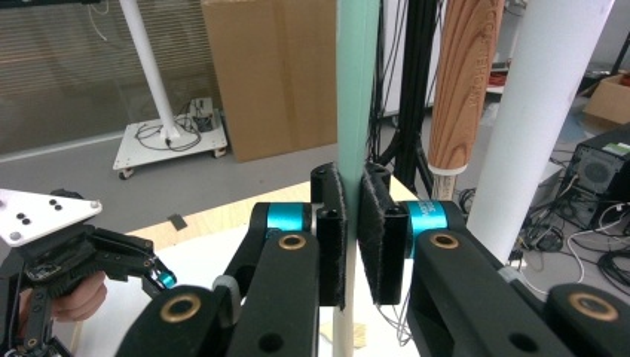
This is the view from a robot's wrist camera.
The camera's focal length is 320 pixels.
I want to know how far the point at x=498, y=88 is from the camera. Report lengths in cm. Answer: 241.8 cm
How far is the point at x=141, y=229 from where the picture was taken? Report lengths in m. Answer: 0.614 m
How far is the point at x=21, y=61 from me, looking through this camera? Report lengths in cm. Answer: 196.2 cm
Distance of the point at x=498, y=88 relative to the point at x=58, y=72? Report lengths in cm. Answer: 304.4 cm
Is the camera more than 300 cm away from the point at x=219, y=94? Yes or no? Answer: no
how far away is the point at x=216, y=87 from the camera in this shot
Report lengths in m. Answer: 2.367 m
